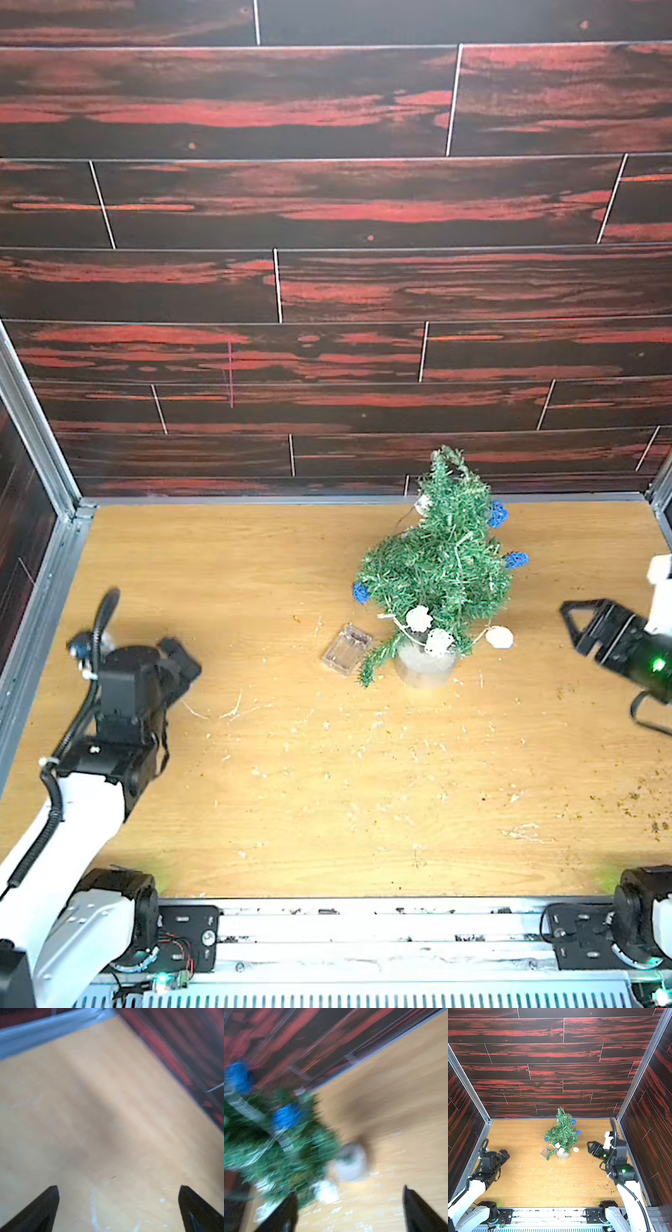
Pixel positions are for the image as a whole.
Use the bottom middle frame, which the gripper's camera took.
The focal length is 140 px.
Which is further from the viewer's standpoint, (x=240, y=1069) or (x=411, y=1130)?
(x=411, y=1130)

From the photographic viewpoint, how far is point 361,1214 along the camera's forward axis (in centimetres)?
34.8

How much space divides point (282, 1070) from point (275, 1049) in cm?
11.0

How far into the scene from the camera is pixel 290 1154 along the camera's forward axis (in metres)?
0.19

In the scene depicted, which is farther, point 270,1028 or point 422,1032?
point 270,1028

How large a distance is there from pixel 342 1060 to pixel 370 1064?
13.9 cm

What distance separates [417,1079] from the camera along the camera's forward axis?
0.37 meters

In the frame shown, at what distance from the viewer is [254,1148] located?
17.8 centimetres

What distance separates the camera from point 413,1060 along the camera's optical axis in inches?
15.77

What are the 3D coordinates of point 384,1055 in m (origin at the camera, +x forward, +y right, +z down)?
(0.487, 0.174, -0.215)

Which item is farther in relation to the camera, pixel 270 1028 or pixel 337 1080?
pixel 337 1080

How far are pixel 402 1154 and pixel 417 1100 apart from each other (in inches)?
5.39

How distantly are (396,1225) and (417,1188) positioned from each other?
84 millimetres

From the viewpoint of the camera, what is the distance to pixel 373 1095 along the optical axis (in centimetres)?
45.9

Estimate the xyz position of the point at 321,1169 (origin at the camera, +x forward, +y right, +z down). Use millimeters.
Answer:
(213, -20, 68)

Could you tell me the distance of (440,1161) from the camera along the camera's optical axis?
27.2 cm

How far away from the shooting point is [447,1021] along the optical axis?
37.1 centimetres

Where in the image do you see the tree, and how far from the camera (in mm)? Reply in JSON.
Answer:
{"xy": [232, 1141], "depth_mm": 172}

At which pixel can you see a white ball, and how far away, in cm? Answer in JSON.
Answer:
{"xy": [327, 1190], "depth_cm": 18.7}
